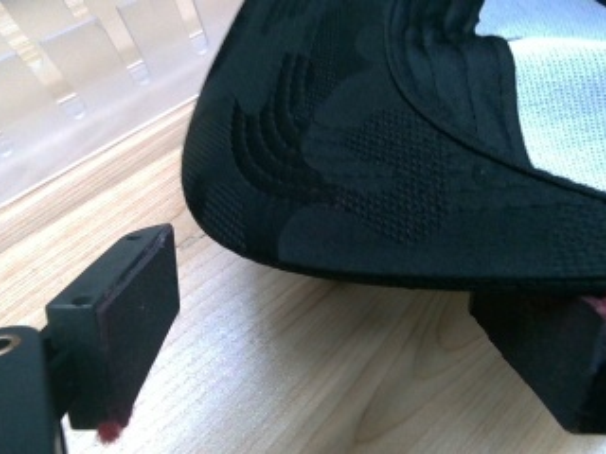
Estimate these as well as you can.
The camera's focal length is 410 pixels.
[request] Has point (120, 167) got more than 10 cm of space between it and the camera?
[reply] Yep.
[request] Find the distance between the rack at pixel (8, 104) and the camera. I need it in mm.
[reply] 181 mm.
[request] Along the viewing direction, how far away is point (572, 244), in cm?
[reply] 6.2 cm.
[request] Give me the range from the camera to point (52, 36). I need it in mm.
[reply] 177 mm.
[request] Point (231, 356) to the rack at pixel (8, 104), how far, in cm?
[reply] 15.3 cm.
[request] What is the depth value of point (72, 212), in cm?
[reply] 20.4 cm.
